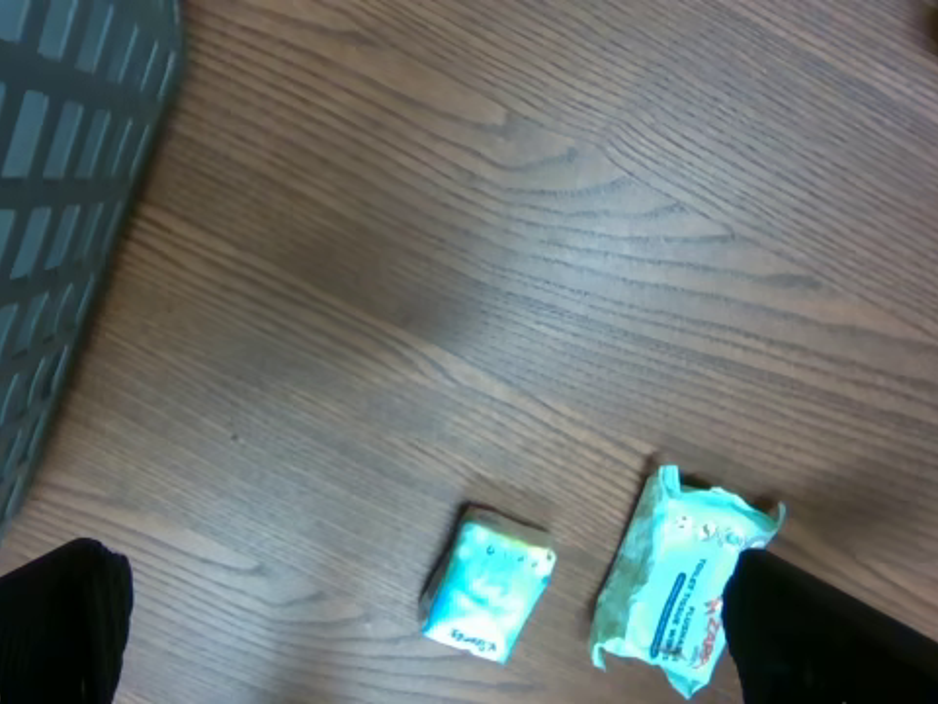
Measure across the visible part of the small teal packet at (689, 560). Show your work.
Physical span ≈ 10.3 cm
Endpoints: (646, 661), (720, 489)
Apparent span = sqrt((720 - 646)^2 + (661 - 489)^2) = 187 px
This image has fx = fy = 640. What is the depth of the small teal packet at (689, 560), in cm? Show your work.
Depth = focal length * physical span / apparent span = 640 * 10.3 / 187 = 35.3 cm
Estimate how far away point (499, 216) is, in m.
0.323
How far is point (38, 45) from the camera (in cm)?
17.0
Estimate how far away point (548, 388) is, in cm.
34.3
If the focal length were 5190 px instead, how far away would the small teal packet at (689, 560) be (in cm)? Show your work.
Depth = focal length * physical span / apparent span = 5190 * 10.3 / 187 = 285.9 cm
